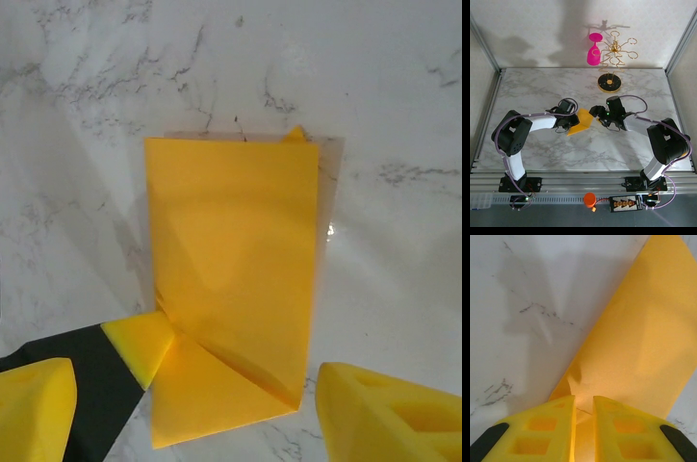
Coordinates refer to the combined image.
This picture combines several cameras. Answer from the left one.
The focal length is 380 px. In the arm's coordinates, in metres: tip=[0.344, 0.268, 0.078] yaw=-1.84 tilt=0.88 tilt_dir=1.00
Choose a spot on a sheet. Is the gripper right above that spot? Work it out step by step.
Sheet: at (233, 250)
Spot straight below the gripper: (334, 312)
Offset right in the image ≈ -0.044 m
Offset up in the image ≈ 0.015 m
Image right, in the arm's axes = (cos(yaw), sin(yaw)) = (cos(-1.84), sin(-1.84)) = (-0.266, -0.964)
Image up, in the arm's axes = (-sin(yaw), cos(yaw)) = (0.964, -0.266)
Move = offset right × image right + offset up × image up = -0.044 × (-0.266, -0.964) + 0.015 × (0.964, -0.266) = (0.026, 0.038) m
Target = tip + move = (0.344, 0.268) + (0.026, 0.038) = (0.370, 0.306) m
Length of the move = √(0.026² + 0.038²) = 0.046 m
Lined up (within 0.02 m)? 0.046 ≥ 0.02, so no
